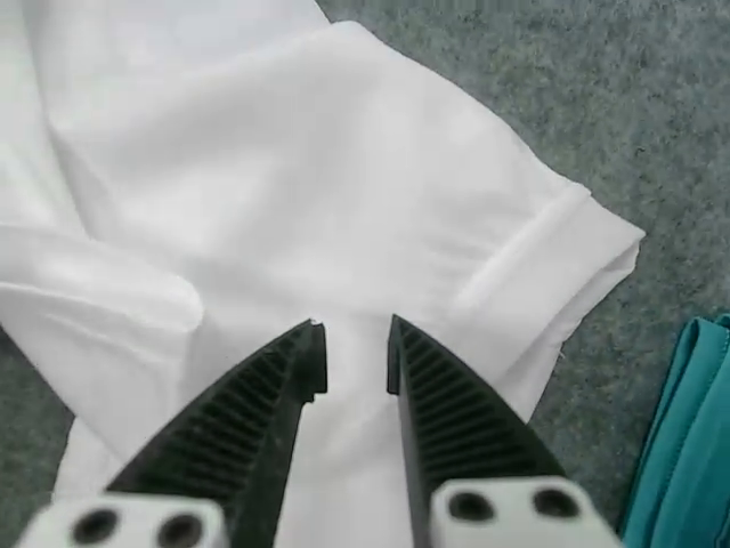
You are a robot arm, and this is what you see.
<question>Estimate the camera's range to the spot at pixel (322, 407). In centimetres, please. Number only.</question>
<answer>16.3</answer>
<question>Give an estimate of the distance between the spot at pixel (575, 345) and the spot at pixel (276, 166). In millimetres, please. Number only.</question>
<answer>122</answer>
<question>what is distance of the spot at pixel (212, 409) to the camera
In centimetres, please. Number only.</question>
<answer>9.8</answer>
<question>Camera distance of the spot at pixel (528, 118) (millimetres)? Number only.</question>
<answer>185</answer>
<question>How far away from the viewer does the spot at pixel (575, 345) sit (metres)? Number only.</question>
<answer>0.187</answer>
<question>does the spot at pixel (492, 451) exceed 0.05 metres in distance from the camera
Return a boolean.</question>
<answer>true</answer>
